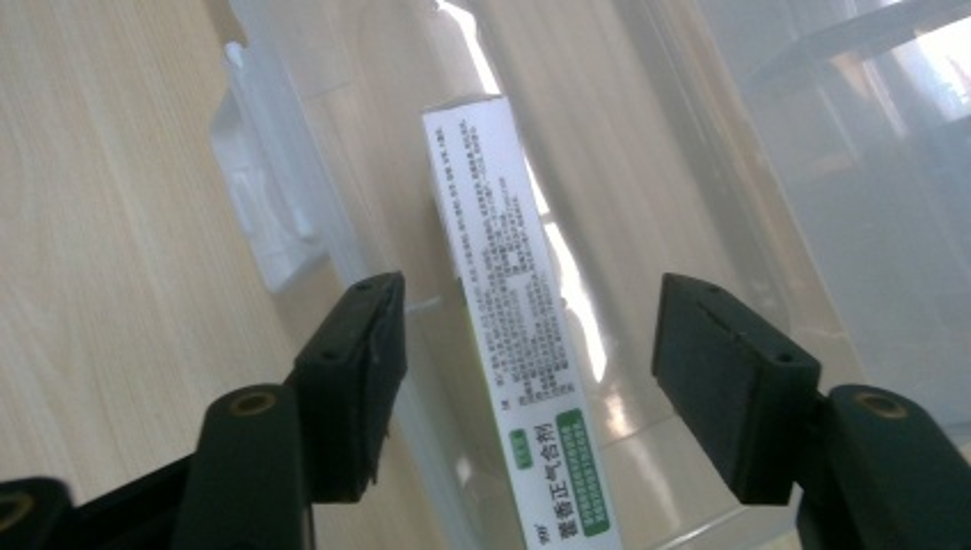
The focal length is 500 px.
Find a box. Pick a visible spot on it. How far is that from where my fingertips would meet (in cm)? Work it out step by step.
Where the fingertips would meet: at (524, 303), depth ~ 11.2 cm
Box: at (504, 230), depth ~ 14.8 cm
Ahead = object depth - fingertip depth = 14.8 - 11.2 = 3.6 cm
Right of the fingertips ~ -0.3 cm
Down from the fingertips ~ -2.0 cm
Total distance = sqrt(ahead**2 + right**2 + down**2) = sqrt(3.6**2 + (-0.3)**2 + (-2.0)**2) = 4.1 cm
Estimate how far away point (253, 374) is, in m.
0.234
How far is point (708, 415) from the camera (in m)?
0.082
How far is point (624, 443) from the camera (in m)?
0.243
